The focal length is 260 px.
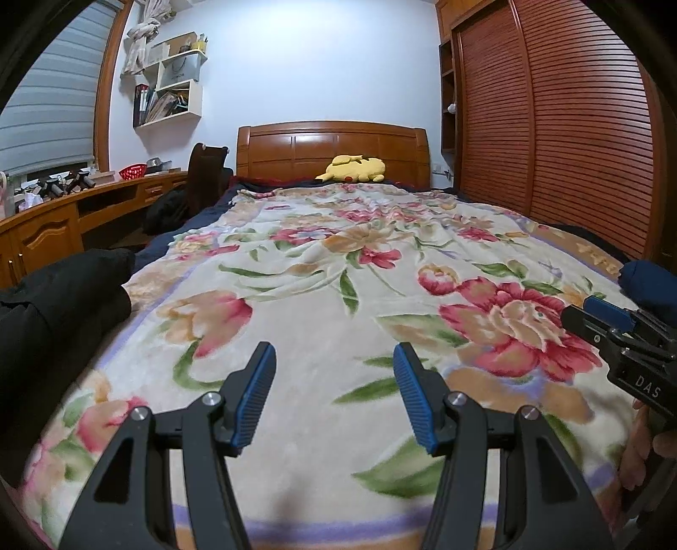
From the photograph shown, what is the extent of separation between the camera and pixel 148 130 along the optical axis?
1458mm

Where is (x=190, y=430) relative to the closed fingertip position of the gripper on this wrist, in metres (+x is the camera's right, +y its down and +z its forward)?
(-0.041, 0.007, -0.075)

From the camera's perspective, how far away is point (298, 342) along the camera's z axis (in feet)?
0.91

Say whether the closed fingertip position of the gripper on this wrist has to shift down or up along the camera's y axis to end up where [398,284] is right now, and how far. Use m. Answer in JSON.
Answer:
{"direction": "up", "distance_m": 0.029}

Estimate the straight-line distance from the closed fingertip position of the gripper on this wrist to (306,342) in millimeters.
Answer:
154

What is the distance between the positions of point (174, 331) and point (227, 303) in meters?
0.09

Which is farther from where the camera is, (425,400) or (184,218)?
(184,218)

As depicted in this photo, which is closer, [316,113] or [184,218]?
[184,218]

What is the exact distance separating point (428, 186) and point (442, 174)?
10.21 inches

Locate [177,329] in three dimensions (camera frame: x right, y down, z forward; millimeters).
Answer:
(-205, 63, 286)

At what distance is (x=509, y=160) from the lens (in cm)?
104.3

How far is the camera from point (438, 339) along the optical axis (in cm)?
28.1

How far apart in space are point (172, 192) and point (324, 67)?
1506 mm

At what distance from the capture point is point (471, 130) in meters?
1.34

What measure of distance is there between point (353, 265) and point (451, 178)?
1.97 m

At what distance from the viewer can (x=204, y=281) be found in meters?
0.42

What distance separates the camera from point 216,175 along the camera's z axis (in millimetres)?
1348

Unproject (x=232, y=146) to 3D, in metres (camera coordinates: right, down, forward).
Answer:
(-0.814, -1.058, 1.730)

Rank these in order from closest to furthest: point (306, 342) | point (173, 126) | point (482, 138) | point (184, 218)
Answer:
1. point (306, 342)
2. point (184, 218)
3. point (482, 138)
4. point (173, 126)

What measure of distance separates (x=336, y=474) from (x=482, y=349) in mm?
213

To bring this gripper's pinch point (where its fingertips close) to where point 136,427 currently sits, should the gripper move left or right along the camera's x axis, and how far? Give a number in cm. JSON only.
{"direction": "left", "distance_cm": 5.9}

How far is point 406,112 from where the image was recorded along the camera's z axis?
1738mm

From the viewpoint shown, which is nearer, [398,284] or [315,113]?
[398,284]

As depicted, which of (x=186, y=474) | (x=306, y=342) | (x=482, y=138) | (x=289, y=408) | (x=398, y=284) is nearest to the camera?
(x=186, y=474)

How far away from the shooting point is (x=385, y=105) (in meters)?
1.71

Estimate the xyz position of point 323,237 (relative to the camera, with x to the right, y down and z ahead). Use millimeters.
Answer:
(-31, -114, 664)

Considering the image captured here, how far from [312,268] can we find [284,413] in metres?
0.31
